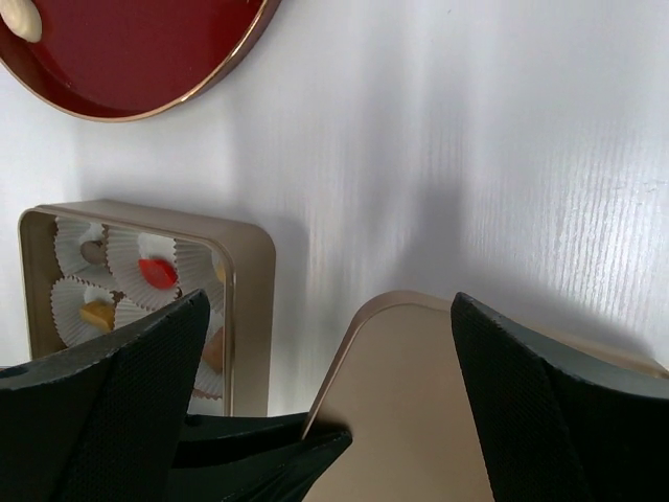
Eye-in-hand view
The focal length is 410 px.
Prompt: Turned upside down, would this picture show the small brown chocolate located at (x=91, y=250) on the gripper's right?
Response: yes

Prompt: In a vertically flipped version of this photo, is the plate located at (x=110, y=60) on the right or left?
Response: left

